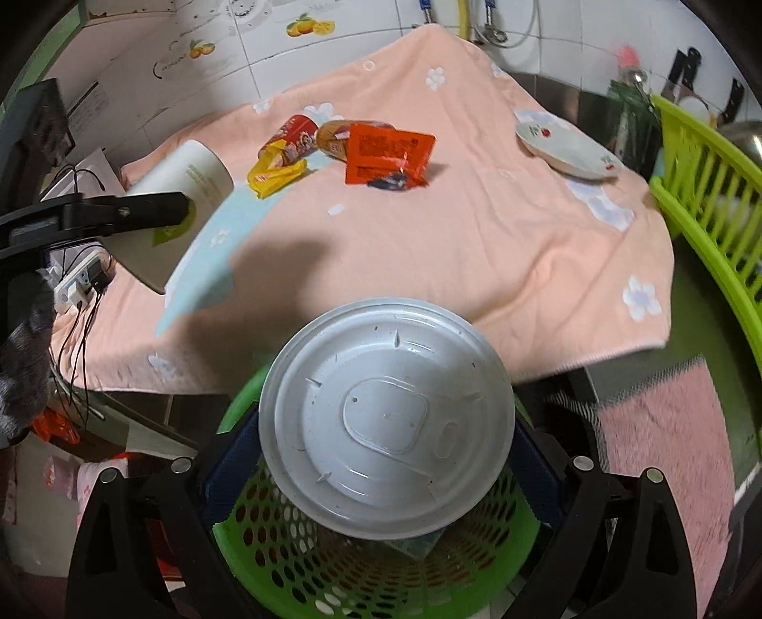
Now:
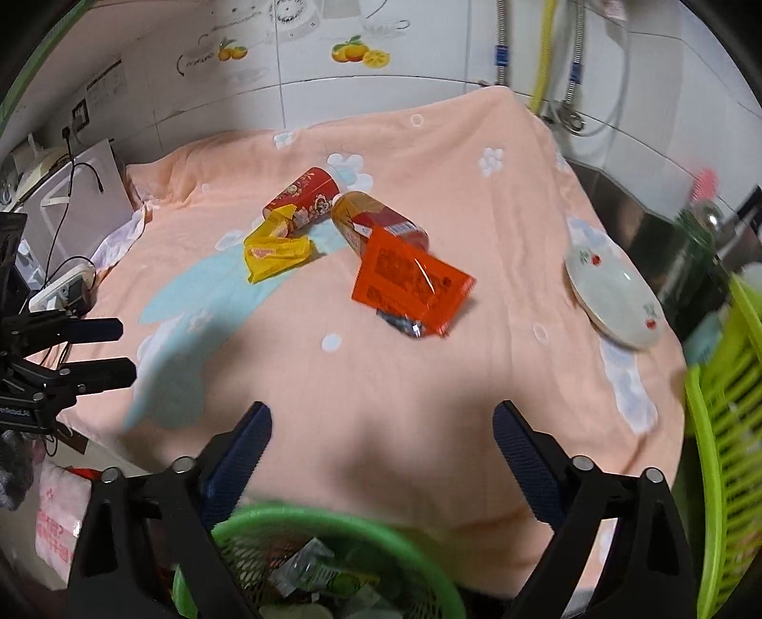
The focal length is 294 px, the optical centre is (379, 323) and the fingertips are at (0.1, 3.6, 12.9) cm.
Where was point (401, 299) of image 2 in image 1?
[383, 164]
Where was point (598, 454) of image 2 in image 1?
[587, 244]
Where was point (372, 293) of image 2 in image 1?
[360, 171]
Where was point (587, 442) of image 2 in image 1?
[573, 236]
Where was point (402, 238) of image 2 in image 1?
[374, 127]
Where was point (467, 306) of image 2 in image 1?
[440, 169]
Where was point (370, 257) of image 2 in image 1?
[353, 147]
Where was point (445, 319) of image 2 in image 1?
[420, 164]
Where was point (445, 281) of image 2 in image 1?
[413, 141]
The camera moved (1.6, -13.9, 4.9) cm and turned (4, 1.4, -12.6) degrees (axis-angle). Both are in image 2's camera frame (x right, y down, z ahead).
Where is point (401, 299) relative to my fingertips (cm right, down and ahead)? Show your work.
Match in image 1: (383, 164)
Lens distortion: too large to triangulate
Depth by eye ≈ 28.3 cm
Right of the camera = (x - centre x) * depth / focal length = (401 - 379) * 28.3 / 294 = 2.1 cm
Down from the camera = (y - centre y) * depth / focal length = (299 - 323) * 28.3 / 294 = -2.3 cm
From the fingertips = (right, down, depth) - fingertips = (2.1, -2.3, 28.3) - (0.1, 3.6, 12.9) = (2.0, -5.9, 15.4) cm
Would the fingertips close on that exact spot? no
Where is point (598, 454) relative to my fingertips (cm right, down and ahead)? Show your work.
Match in image 1: (587, 244)
Lens distortion: too large to triangulate
Depth by eye ≈ 18.2 cm
Right of the camera ≈ 18.8 cm
Down from the camera ≈ 11.3 cm
From the fingertips = (right, down, depth) - fingertips = (18.8, 11.3, 18.2) - (0.1, 3.6, 12.9) = (18.7, 7.7, 5.3) cm
Would the fingertips close on that exact spot? no
